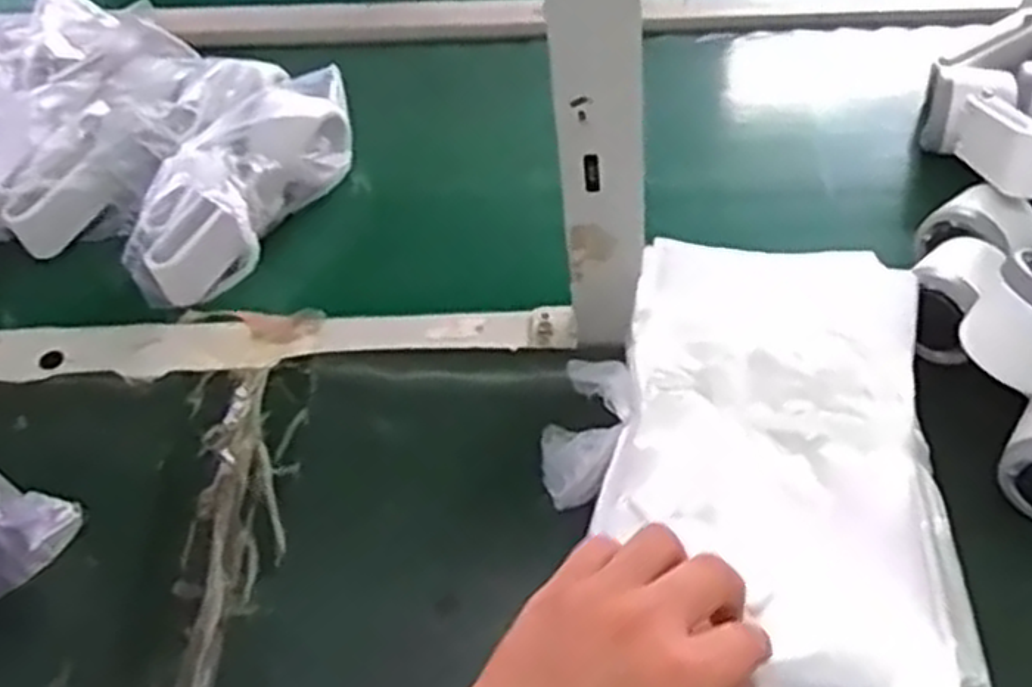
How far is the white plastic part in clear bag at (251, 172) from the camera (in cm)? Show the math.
Opposite edges: (132, 278), (346, 97)
True span ≈ 18.0 cm
Apparent span = sqrt((346 - 132)^2 + (278 - 97)^2) = 280 px
Focal length ≈ 1000 px
Depth = focal length * true span / apparent span = 1000 * 18.0 / 280 = 64.3 cm
